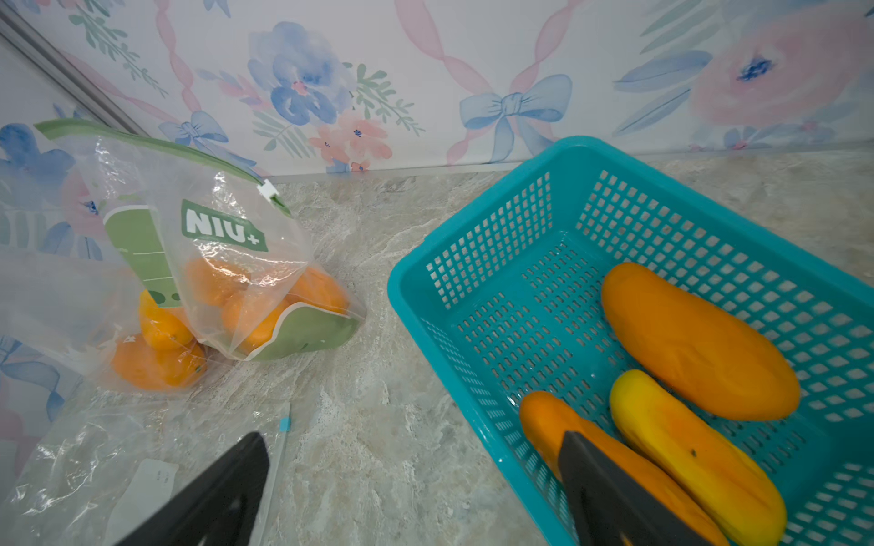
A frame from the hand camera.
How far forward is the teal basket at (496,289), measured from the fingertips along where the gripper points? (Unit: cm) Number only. 27.6
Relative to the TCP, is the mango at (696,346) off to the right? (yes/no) yes
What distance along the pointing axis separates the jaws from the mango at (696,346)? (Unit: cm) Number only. 14.7
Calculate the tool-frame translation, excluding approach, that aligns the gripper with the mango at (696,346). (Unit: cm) right by 23.7, down by 8.1
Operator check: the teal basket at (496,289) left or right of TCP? right
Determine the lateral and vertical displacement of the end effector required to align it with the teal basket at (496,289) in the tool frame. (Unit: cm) right by 9.6, down by 10.2
